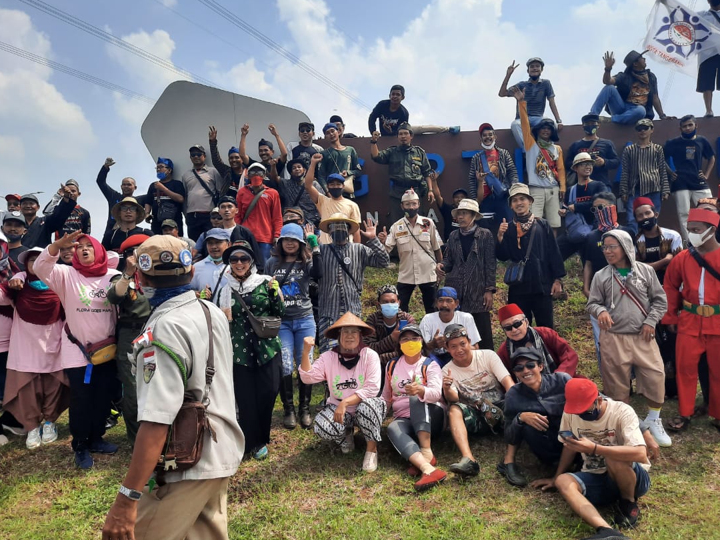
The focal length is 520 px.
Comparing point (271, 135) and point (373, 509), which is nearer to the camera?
point (373, 509)

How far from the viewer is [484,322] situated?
6588 millimetres

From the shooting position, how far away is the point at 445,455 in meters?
5.04

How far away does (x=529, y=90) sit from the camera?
32.0ft

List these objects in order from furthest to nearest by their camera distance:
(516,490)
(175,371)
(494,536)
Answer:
(516,490), (494,536), (175,371)

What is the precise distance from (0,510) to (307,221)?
5.17 m

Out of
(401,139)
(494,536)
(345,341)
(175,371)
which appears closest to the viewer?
(175,371)

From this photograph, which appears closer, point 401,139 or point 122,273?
point 122,273

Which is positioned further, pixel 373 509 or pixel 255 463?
pixel 255 463

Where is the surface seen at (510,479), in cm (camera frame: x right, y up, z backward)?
(129, -179, -448)

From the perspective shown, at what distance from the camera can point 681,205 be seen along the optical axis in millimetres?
9272

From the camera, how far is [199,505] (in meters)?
2.29

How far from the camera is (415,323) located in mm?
7178

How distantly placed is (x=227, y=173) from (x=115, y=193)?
185cm

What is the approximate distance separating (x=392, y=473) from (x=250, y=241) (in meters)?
3.15

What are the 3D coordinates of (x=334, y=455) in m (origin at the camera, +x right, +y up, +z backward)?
(-0.25, -1.82, -5.12)

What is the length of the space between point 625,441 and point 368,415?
2.15m

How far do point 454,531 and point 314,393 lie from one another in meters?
3.36

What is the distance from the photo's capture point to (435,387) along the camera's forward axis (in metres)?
5.09

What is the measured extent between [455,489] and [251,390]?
2.05 meters

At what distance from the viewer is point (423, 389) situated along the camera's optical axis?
16.2ft

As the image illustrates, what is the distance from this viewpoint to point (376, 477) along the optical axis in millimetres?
4667

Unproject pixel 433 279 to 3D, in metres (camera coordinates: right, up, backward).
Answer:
(0.98, -0.13, -7.06)
